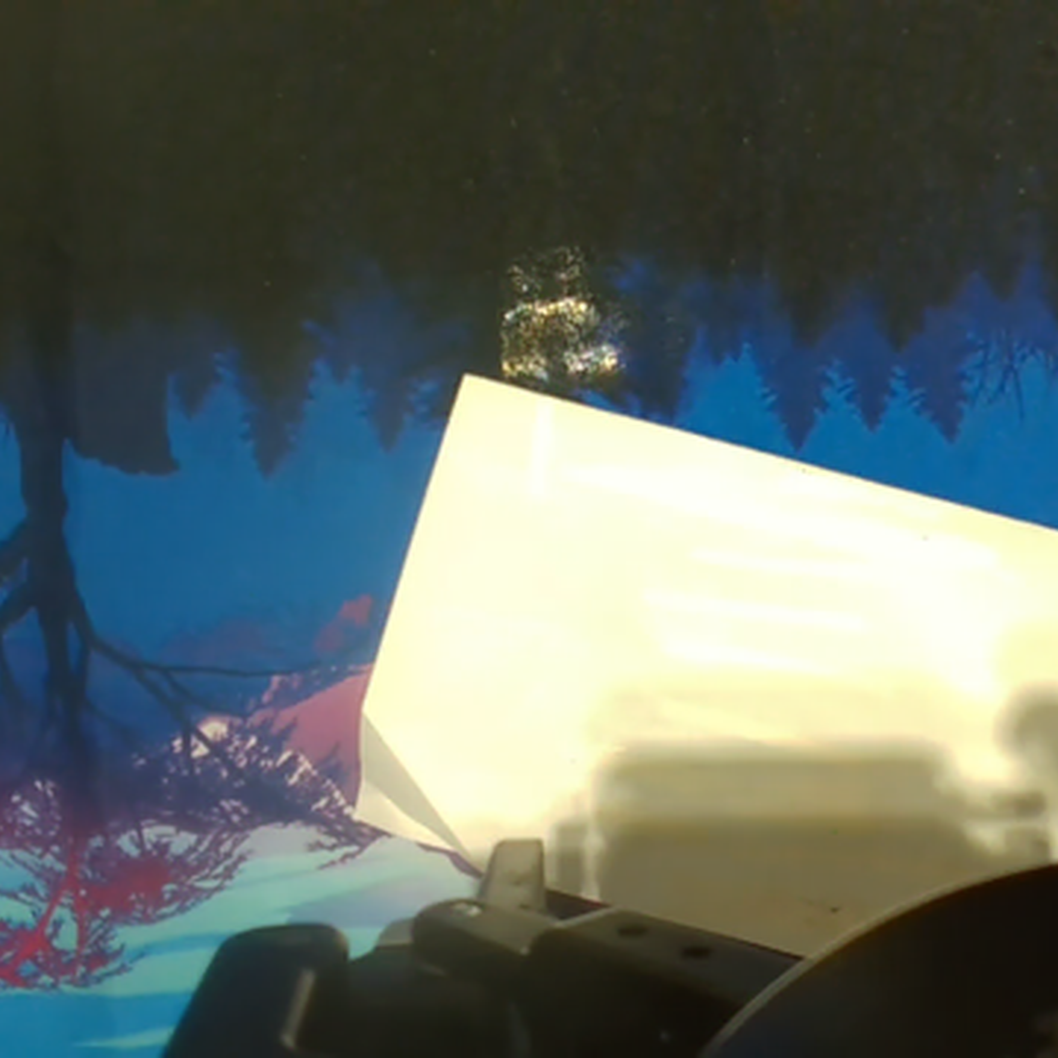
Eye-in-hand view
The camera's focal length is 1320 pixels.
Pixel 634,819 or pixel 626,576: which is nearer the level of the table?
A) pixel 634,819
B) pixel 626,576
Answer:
B)
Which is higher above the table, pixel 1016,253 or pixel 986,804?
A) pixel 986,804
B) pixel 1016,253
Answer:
A)
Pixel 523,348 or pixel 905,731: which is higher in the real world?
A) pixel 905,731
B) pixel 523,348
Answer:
A)
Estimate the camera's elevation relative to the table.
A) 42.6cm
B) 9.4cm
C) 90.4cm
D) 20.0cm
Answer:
A)
